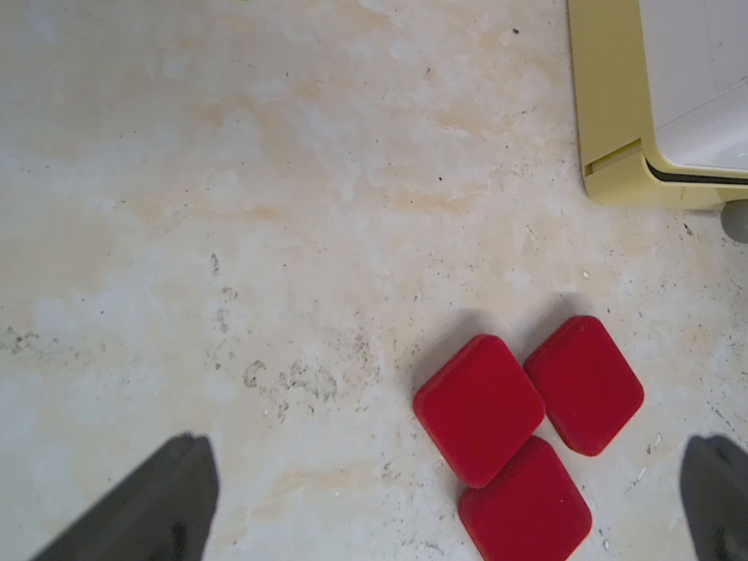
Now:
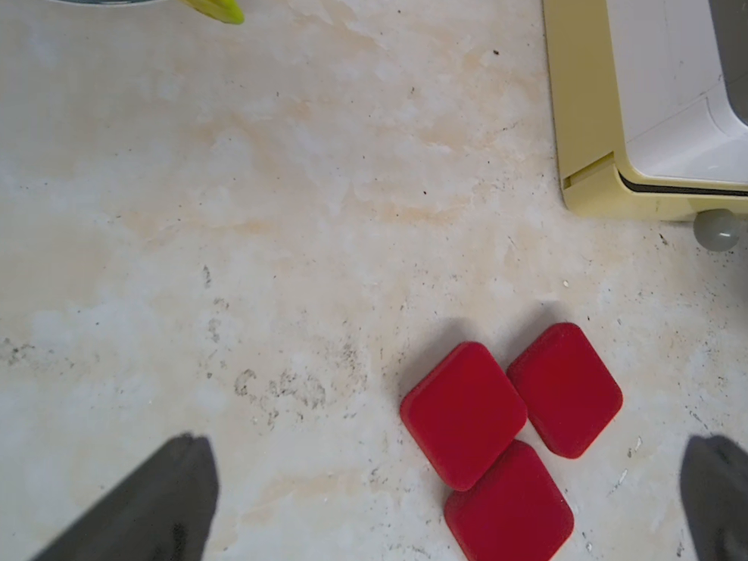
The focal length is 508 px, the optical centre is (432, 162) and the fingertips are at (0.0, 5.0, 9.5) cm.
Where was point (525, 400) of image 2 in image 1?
[542, 395]
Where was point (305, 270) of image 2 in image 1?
[316, 259]
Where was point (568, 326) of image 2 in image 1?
[588, 319]
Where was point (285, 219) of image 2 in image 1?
[296, 206]
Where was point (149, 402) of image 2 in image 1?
[156, 393]
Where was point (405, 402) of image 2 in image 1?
[419, 396]
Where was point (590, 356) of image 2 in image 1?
[611, 349]
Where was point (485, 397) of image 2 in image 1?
[501, 391]
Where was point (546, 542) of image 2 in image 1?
[563, 539]
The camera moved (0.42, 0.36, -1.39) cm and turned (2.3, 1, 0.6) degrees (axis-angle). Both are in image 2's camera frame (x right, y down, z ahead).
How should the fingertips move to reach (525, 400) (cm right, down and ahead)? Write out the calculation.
In image 1: (542, 395)
Lens distortion: small
Corrected for the turn = (542, 395) rotated by (-2.3, -1, -0.6) degrees = (537, 418)
Shift in y = 418 - 400 = 18 px
Pixels from centre = 418 - 162 = 256 px
Depth = (focal length · move down - pixels from centre · move ahead) / shift = (508 · 0.36 - 256 · (-1.39)) / 18 = (182.88 - (-355.84)) / 18 = 538.72 / 18 = 29.9 cm
Right of the camera ≈ 5.4 cm
Down from the camera ≈ 13.1 cm
From the fingertips = (right, down, depth) - fingertips = (5.4, 13.1, 29.9) - (0.0, 5.0, 9.5) = (5.4, 8.1, 20.4) cm
If I closed now, would that point be between the fingertips? no
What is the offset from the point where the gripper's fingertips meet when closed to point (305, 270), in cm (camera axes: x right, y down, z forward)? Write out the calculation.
In image 1: (316, 259)
Lens distortion: small, but non-square pixels can throw off triangulation
Depth ≈ 29.0 cm
Right of the camera ≈ -7.3 cm
Down from the camera ≈ 5.8 cm
From the fingertips = (right, down, depth) - fingertips = (-7.3, 5.8, 29.0) - (0.0, 5.0, 9.5) = (-7.3, 0.8, 19.5) cm
If I closed now, would that point be between the fingertips? no
